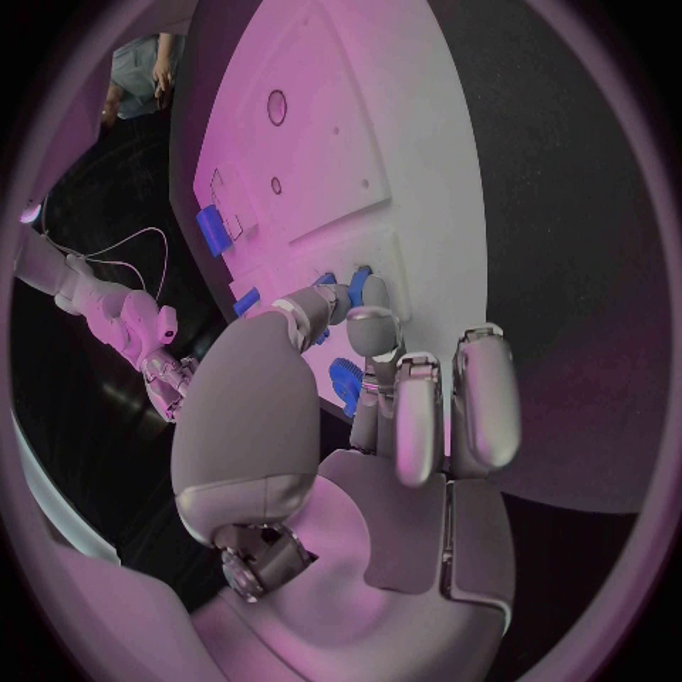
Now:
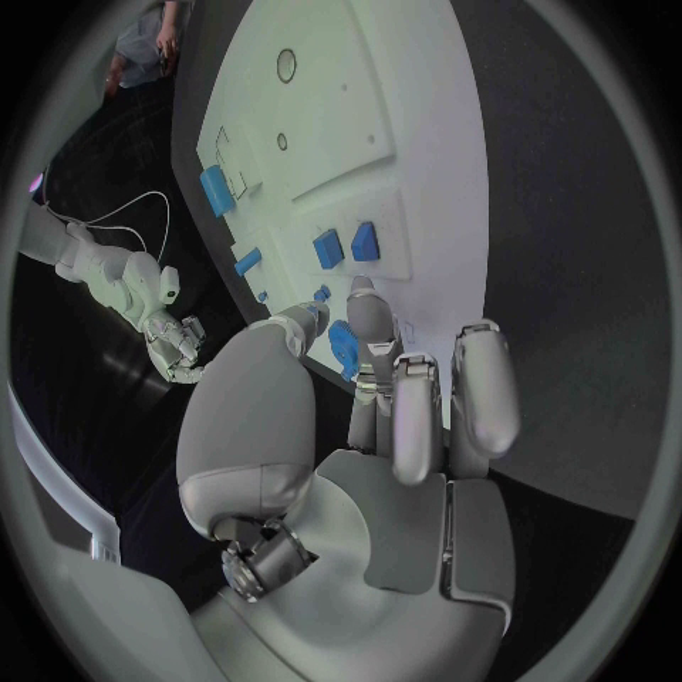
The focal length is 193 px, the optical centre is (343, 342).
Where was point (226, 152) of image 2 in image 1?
[221, 193]
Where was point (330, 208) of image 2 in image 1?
[327, 252]
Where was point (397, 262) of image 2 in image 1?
[395, 304]
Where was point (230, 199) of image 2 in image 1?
[228, 240]
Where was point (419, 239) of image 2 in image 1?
[417, 280]
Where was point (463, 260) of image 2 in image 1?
[462, 298]
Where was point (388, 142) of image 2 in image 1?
[383, 186]
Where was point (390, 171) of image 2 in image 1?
[385, 213]
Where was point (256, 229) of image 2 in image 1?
[254, 269]
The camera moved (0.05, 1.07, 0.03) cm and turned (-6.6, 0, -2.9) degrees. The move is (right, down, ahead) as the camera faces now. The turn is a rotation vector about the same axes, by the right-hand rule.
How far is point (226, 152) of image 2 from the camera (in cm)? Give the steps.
Same point in image 1: (221, 193)
Lens distortion: too large to triangulate
Depth ≈ 15.5 cm
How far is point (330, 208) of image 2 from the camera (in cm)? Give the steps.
Same point in image 1: (327, 252)
Lens distortion: too large to triangulate
Depth ≈ 13.7 cm
